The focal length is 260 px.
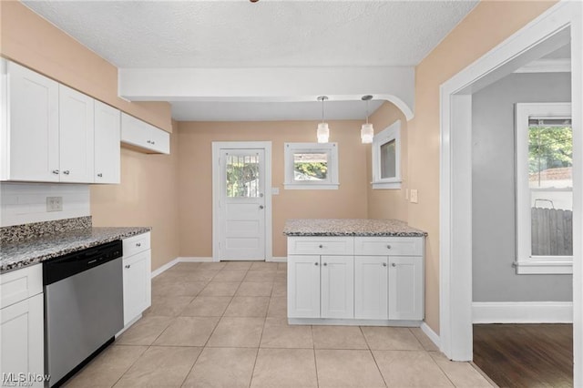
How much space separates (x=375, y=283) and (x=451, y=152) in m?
1.28

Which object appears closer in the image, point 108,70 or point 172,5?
point 172,5

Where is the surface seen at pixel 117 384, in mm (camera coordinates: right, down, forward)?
(-1141, 1248, 1731)

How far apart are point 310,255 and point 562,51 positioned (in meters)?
2.81

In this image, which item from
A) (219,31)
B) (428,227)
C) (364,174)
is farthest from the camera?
(364,174)

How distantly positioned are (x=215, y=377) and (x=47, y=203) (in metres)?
1.93

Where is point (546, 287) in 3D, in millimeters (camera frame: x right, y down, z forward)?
(2473, 907, 2572)

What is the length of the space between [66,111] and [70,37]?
23.5 inches

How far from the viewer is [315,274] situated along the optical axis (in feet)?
8.01

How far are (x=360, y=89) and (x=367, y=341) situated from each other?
2271mm

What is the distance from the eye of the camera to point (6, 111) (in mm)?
1588

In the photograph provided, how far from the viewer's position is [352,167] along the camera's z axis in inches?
180

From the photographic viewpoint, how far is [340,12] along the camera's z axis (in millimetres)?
1756

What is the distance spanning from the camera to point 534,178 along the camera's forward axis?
2594 millimetres

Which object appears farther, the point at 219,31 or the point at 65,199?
the point at 65,199

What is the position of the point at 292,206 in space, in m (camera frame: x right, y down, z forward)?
(0.02, 0.21, 4.59)

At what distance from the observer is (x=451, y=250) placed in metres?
1.97

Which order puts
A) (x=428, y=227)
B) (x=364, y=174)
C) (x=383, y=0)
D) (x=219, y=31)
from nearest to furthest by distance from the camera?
(x=383, y=0), (x=219, y=31), (x=428, y=227), (x=364, y=174)

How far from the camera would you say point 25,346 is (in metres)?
1.42

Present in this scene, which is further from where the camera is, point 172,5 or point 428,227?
point 428,227

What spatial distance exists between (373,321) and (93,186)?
3.04 m

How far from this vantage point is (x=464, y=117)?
1.97 metres

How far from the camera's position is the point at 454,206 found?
197 cm
